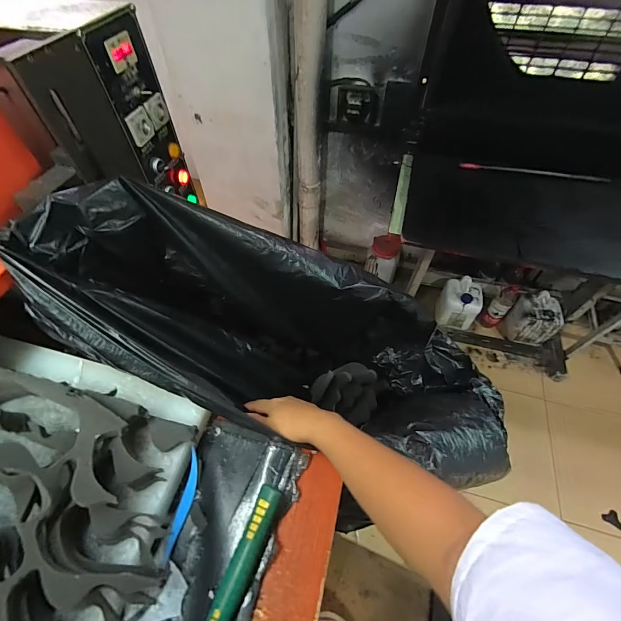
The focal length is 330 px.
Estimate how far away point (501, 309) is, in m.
1.672
